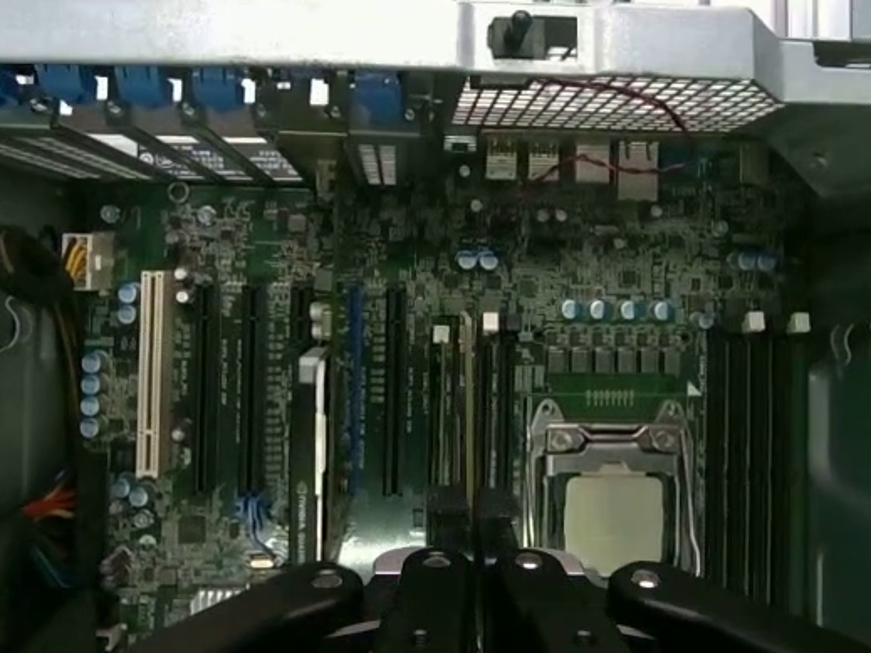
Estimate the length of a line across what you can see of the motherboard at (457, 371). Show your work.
True size ≈ 27.3 cm
Endpoints: (82, 415), (707, 342)
Apparent size = √((707 - 82)² + (415 - 342)²) = 629 px
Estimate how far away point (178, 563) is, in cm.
28.6
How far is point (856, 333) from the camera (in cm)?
27.1
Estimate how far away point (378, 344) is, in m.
0.29
